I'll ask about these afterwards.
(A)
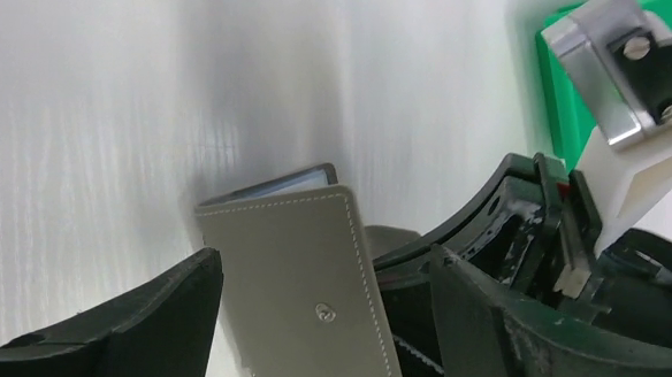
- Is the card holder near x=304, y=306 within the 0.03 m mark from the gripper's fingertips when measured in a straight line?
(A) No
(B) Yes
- A
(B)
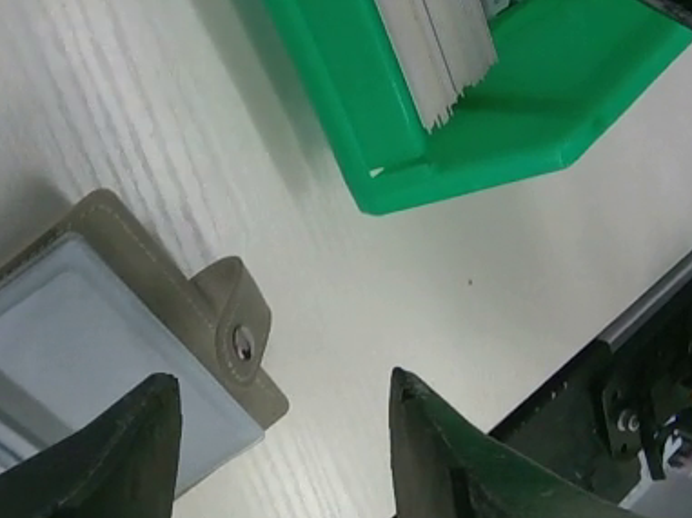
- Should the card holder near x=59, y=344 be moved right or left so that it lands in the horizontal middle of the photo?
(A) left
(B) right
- B
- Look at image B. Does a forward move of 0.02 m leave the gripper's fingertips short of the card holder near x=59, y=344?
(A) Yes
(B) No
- A
